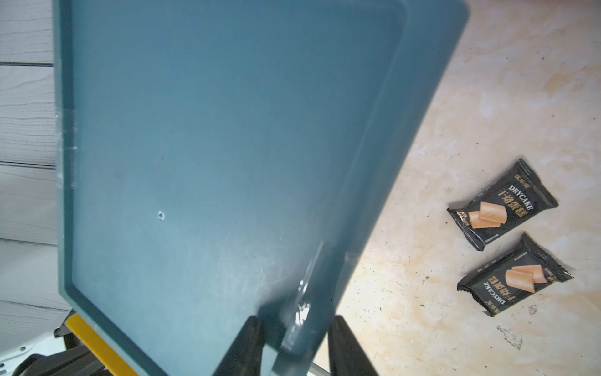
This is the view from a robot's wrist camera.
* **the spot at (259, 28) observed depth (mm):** 76
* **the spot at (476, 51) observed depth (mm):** 214
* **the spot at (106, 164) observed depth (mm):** 119
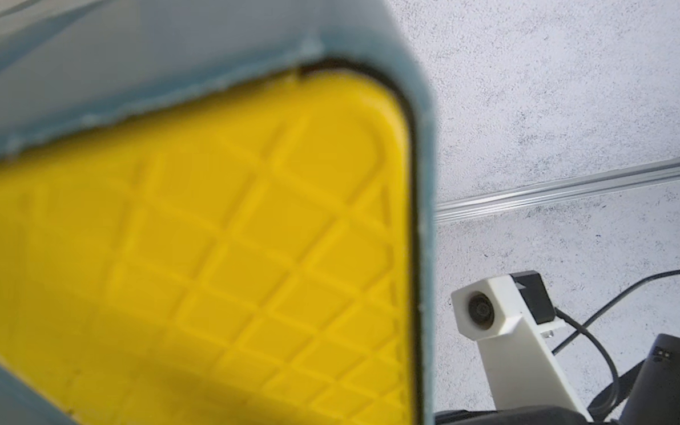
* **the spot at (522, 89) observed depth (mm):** 667
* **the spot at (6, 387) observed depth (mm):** 59
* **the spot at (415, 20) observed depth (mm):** 562
